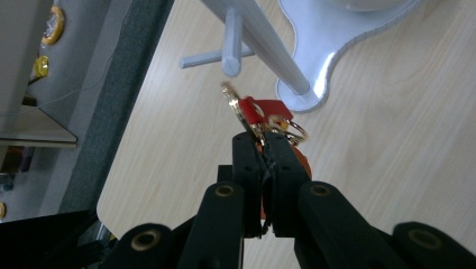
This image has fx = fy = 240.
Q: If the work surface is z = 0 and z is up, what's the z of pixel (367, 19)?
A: 0.6 inches
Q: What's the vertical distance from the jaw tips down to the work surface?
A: 7.2 inches
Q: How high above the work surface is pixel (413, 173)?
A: 0.0 inches
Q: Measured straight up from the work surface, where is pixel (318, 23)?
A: 0.6 inches
